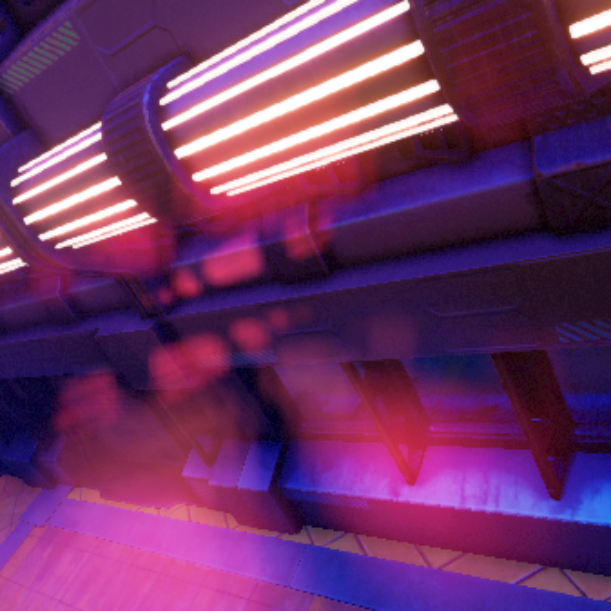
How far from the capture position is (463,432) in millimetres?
5430

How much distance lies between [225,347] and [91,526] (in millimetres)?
4797

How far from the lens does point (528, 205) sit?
3511 millimetres

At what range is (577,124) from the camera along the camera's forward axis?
10.6 feet

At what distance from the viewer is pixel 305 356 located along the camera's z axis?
465 centimetres

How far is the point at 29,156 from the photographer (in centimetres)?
411

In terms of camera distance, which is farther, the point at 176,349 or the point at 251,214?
the point at 176,349

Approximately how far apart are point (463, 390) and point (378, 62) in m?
3.47

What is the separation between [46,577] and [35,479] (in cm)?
214

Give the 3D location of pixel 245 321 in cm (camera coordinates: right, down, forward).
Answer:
(-51, 13, 466)

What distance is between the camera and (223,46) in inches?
126

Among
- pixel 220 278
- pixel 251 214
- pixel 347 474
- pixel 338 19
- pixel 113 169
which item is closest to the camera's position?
pixel 338 19

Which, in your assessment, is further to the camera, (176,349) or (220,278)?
(176,349)

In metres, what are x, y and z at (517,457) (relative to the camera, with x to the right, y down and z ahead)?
(1.70, 1.26, 5.15)

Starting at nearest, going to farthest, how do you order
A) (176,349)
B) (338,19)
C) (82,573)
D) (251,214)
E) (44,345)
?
(338,19)
(251,214)
(176,349)
(44,345)
(82,573)

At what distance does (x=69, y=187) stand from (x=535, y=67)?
9.02 ft

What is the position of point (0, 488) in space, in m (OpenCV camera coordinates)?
(-5.70, 3.43, 10.06)

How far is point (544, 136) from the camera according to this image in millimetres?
3299

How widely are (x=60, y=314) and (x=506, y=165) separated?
4745mm

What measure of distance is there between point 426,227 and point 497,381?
1.81 metres

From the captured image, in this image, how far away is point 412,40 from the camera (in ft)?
7.66

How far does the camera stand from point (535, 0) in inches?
80.2
